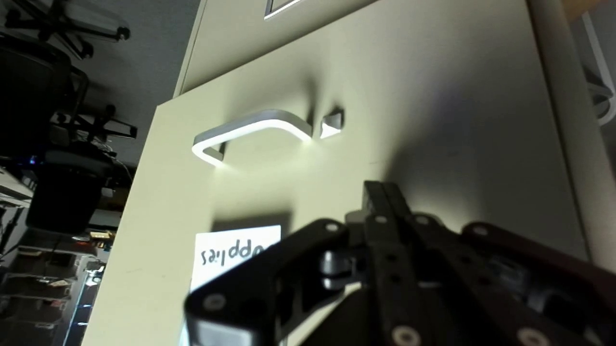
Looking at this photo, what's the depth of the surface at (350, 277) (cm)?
12.5 centimeters
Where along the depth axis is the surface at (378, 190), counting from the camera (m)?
0.158 meters
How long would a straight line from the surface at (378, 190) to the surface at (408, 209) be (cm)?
2.1 centimeters
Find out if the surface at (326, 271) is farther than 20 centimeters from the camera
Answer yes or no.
no
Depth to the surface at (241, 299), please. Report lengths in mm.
87 millimeters
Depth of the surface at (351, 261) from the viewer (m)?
0.123 meters
